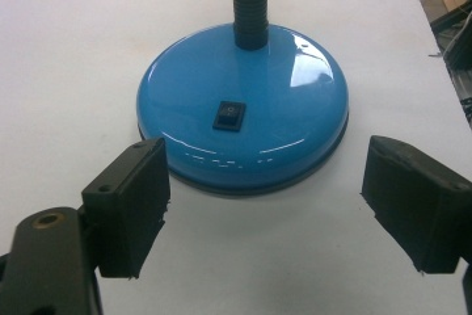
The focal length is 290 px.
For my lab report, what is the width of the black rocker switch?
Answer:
1.5 cm
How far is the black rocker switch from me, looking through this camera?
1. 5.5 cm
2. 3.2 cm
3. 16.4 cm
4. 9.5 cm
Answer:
3
